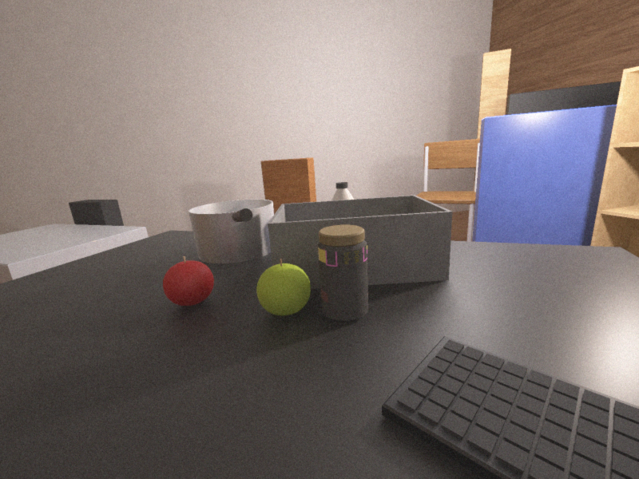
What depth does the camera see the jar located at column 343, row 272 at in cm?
38.8
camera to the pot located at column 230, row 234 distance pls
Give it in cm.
66.4
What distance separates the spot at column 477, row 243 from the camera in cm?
70.3
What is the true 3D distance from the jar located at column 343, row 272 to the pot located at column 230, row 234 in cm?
36.1
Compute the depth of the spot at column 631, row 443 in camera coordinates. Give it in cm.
21.0
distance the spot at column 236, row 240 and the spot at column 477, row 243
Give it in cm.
55.1
